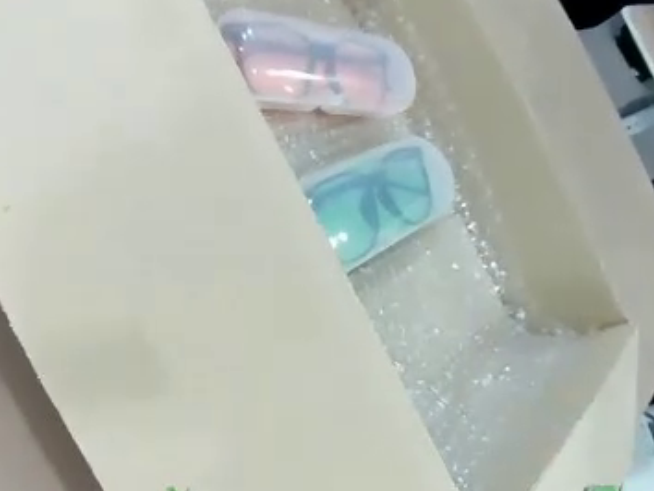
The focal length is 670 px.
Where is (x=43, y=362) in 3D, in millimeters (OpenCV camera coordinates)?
(-107, 41, 233)

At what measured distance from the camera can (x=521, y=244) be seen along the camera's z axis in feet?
1.653

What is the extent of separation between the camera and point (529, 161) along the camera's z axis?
1.574 feet

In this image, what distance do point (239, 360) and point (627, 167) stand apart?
0.749m

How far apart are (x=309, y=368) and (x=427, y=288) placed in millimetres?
214

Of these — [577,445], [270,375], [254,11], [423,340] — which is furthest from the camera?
[423,340]

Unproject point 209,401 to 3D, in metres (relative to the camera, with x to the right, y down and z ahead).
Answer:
(-0.046, 0.060, 0.252)

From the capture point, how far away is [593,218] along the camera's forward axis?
2.337 feet

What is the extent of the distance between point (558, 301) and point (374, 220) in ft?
0.603

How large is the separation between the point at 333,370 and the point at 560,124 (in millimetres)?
565

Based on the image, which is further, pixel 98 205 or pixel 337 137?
pixel 337 137

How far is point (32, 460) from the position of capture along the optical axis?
26.8 centimetres

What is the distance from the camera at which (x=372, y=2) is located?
0.510 metres

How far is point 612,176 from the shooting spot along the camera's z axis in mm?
791

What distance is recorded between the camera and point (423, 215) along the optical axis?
0.453 m

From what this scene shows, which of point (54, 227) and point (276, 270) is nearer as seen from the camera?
point (54, 227)

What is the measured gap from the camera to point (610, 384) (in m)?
0.403

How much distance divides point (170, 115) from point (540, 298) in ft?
1.133

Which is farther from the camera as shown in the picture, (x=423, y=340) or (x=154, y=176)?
(x=423, y=340)

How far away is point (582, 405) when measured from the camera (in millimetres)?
376

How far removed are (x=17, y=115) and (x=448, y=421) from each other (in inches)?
12.39

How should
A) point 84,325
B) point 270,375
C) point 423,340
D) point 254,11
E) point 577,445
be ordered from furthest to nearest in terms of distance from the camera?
point 423,340 > point 254,11 > point 577,445 > point 270,375 > point 84,325

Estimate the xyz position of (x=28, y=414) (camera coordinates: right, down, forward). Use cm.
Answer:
(-13.5, 7.3, 27.5)
